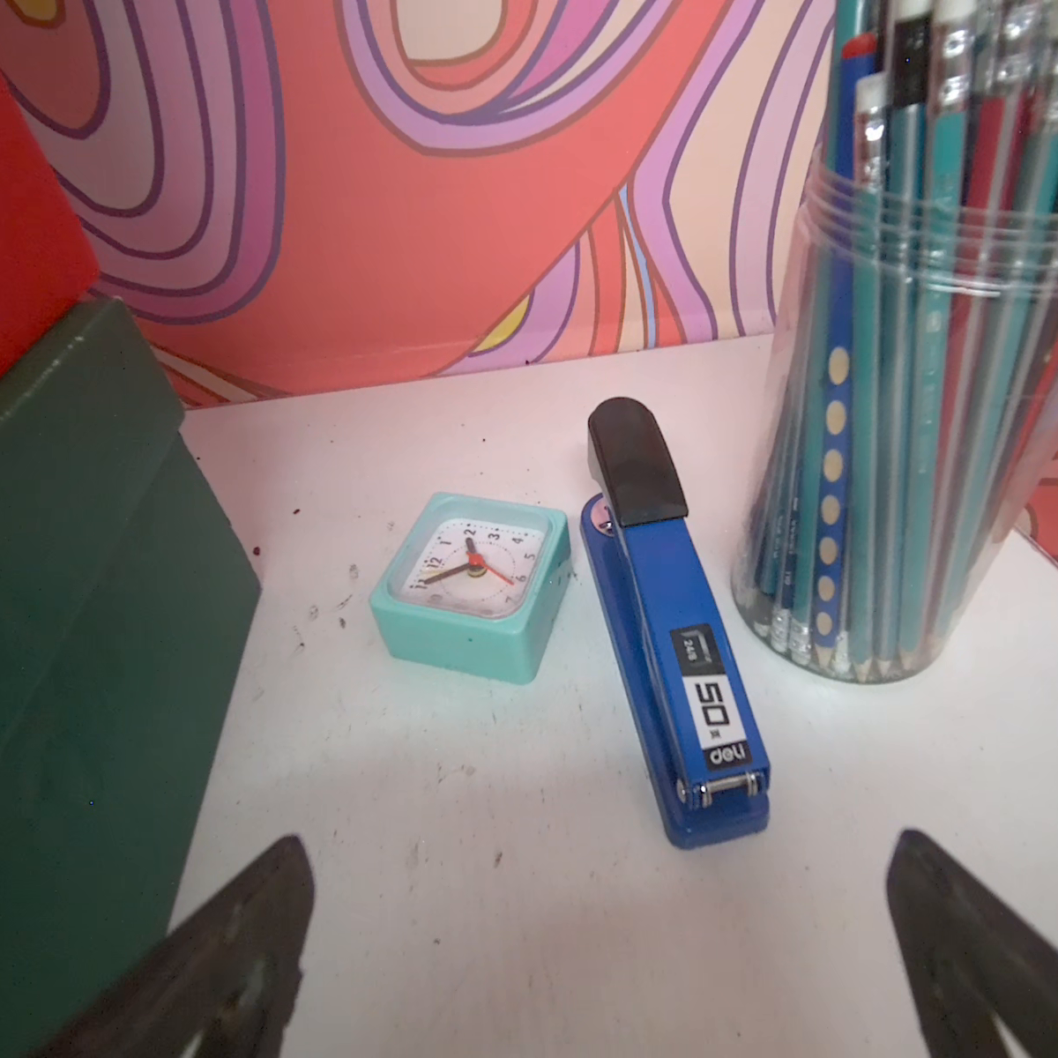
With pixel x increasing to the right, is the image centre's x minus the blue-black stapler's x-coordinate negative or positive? negative
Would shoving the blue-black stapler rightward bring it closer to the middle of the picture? no
